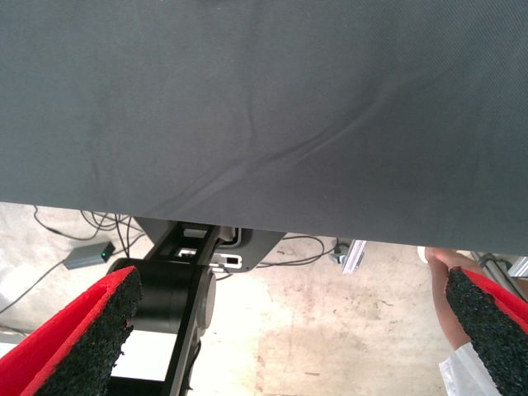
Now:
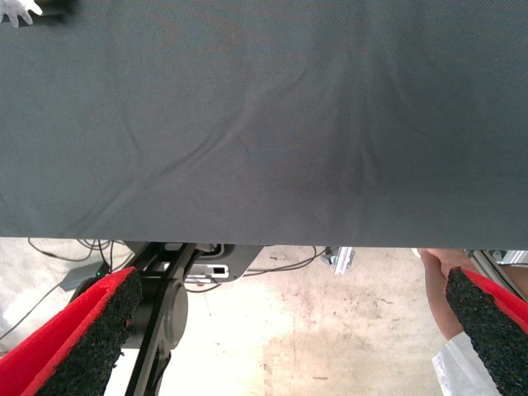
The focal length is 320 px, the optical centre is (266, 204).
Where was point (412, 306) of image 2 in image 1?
[412, 310]
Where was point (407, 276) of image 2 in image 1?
[411, 281]
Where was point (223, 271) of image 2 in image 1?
[236, 261]
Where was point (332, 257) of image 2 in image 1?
[341, 257]
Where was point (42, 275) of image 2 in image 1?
[44, 252]
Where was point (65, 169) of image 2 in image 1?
[170, 147]
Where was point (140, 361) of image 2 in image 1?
[178, 347]
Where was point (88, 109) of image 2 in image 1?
[213, 87]
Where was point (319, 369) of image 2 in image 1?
[312, 365]
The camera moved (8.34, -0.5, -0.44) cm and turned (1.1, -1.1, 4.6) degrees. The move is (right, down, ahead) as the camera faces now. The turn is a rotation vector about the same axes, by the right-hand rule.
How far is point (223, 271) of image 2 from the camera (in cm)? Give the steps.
Same point in image 1: (236, 261)
Lens distortion: small
Corrected for the turn = (236, 261) rotated by (-1.1, 1.1, -4.6) degrees = (247, 269)
Disparity in x = 247 − 223 = 24 px
Pixels from centre = 247 − 266 = -19 px
Depth = (focal length × move right − pixels from centre × move ahead) / disparity = (320 × 8.34 − (-19) × (-0.44)) / 24 = (2668.8 − 8.36) / 24 = 2660.44 / 24 = 110.9 cm
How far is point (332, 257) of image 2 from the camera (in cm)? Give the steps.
Same point in image 1: (341, 257)
Lens distortion: small
Corrected for the turn = (341, 257) rotated by (-1.1, 1.1, -4.6) degrees = (352, 257)
Disparity in x = 352 − 332 = 20 px
Pixels from centre = 352 − 266 = 86 px
Depth = (focal length × move right − pixels from centre × move ahead) / disparity = (320 × 8.34 − 86 × (-0.44)) / 20 = (2668.8 − (-37.84)) / 20 = 2706.64 / 20 = 135.3 cm
